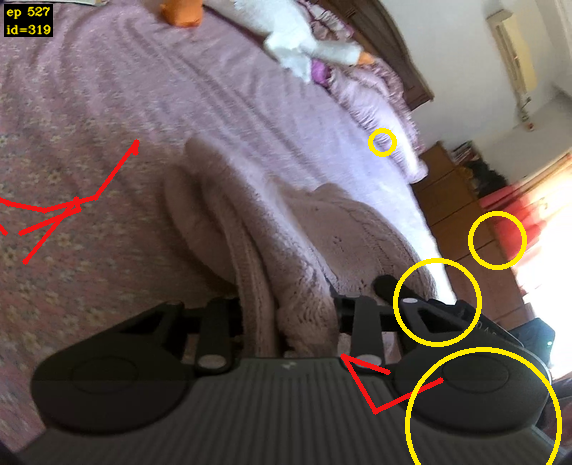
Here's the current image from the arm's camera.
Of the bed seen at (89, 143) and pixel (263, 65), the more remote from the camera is pixel (263, 65).
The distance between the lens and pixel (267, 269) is 109 mm.
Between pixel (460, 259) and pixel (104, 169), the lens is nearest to pixel (104, 169).
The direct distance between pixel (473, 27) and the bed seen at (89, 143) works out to 2489 mm.
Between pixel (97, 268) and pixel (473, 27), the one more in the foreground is pixel (97, 268).
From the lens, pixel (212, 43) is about 485 mm away.
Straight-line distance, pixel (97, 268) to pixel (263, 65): 661 mm.
